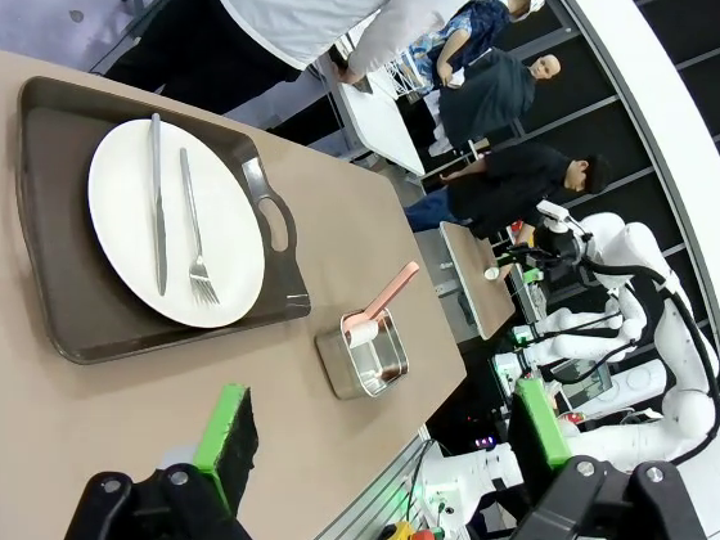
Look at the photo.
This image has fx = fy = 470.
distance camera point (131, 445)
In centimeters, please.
Around 35.1 centimeters
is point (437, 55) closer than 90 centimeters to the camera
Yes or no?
No
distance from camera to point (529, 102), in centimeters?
Around 273.9 centimeters
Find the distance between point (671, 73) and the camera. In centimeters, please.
Around 331.0 centimeters
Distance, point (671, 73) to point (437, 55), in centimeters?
Around 291.4 centimeters
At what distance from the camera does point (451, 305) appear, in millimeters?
Around 2150 millimeters
